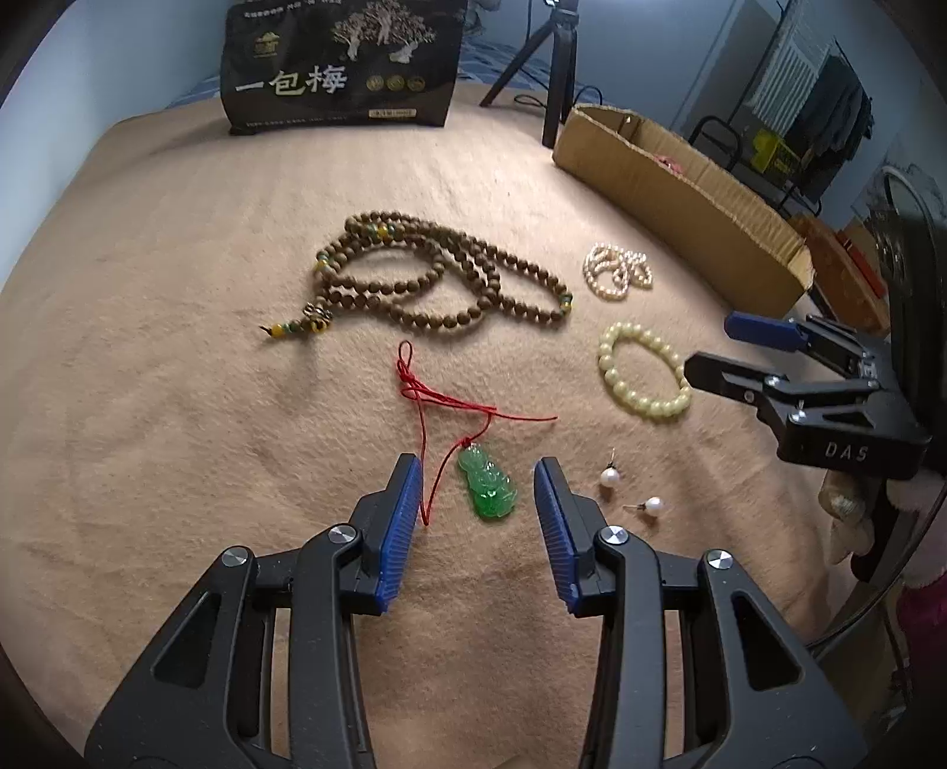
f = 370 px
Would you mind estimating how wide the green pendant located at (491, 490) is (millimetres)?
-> 15 mm
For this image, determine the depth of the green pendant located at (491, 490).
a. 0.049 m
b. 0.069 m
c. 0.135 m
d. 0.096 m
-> c.
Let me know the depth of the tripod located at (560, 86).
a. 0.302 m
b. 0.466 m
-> a.
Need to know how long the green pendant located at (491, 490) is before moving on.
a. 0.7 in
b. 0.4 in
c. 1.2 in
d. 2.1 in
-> c.
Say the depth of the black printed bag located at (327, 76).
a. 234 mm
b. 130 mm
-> a.
